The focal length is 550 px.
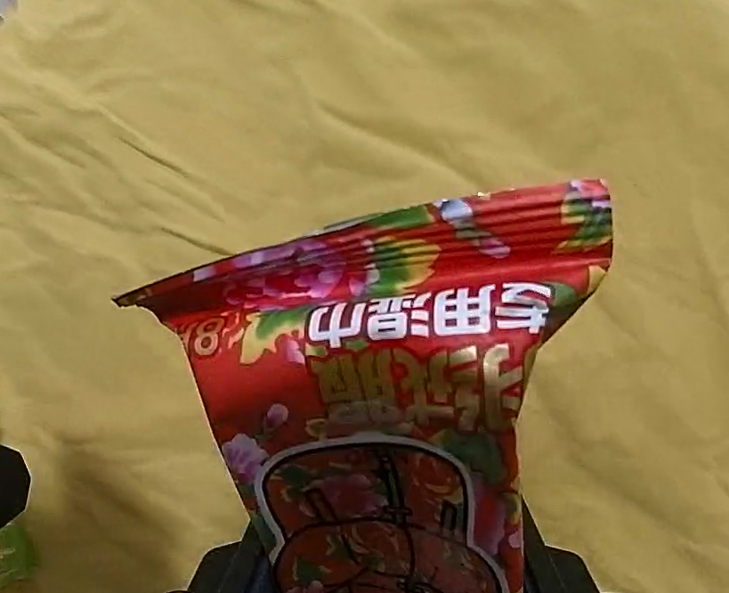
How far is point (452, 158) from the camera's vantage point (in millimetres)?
185

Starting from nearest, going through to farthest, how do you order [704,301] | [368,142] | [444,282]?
[444,282]
[704,301]
[368,142]

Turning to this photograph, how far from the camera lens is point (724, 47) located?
163 millimetres

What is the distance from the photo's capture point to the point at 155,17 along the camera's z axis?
21.9 centimetres

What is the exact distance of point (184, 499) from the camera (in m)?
0.191

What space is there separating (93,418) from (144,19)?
18.1cm

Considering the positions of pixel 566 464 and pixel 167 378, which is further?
pixel 167 378

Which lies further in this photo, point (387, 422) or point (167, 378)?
point (167, 378)

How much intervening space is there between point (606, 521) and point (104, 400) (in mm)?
196

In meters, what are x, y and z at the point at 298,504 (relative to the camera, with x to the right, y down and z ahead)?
(-0.011, 0.034, 0.085)

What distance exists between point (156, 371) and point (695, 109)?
8.88 inches

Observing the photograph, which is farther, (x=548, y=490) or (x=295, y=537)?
(x=548, y=490)

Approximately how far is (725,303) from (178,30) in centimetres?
24.5

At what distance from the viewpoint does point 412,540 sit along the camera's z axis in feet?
0.267

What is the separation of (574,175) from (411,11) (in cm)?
9.0

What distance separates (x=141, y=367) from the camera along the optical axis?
20.1 centimetres

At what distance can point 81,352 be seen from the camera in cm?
20.8

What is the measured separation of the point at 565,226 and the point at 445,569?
0.187 feet

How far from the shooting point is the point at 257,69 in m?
0.205

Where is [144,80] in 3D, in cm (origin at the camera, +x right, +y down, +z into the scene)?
(-9.7, -9.7, 21.5)

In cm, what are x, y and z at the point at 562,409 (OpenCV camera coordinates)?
(6.4, 3.6, 16.6)

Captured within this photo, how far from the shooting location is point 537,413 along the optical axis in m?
0.168

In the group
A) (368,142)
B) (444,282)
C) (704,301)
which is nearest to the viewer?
(444,282)
